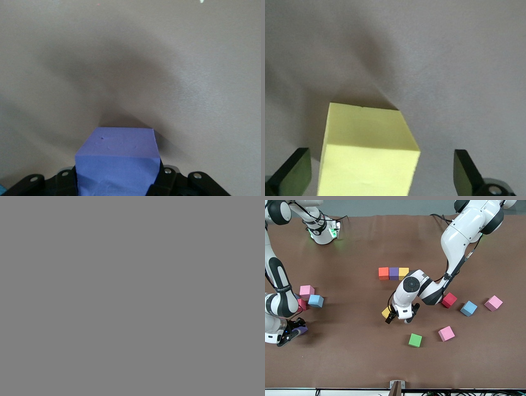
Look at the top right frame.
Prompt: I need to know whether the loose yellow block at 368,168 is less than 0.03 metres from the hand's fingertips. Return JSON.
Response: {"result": true}

